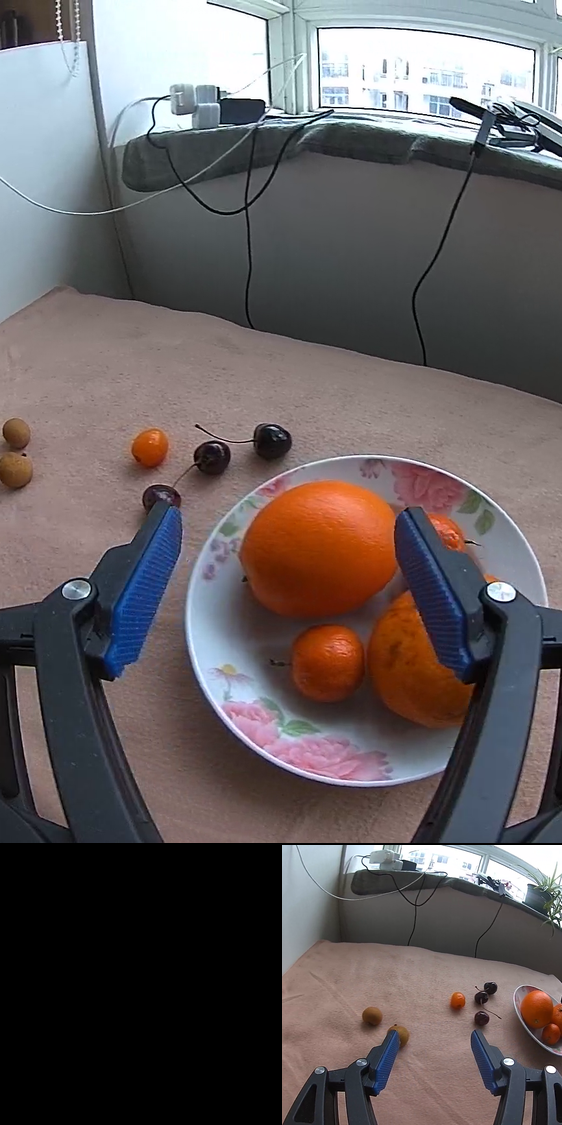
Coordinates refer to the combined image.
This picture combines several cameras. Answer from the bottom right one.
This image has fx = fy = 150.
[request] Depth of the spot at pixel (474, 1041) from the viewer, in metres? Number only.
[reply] 0.103
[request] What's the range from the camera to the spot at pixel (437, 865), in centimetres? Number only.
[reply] 94.5
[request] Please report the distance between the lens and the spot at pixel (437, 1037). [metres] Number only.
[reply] 0.196
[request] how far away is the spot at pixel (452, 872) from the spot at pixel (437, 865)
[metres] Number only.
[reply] 0.141
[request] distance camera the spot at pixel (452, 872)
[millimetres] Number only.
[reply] 979
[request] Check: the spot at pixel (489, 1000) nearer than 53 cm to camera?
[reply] Yes
